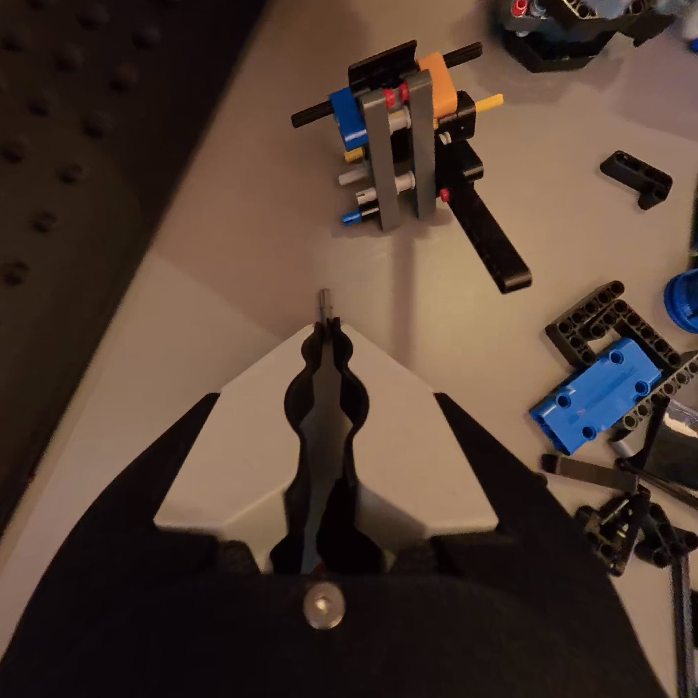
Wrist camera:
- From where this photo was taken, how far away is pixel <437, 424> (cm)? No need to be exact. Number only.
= 9
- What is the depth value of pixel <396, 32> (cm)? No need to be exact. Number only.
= 19
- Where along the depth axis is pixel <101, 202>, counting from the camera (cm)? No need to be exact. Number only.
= 13
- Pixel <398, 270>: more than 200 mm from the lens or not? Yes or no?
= No
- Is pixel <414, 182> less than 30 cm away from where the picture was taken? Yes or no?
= Yes
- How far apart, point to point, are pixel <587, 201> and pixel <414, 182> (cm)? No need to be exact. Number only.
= 10
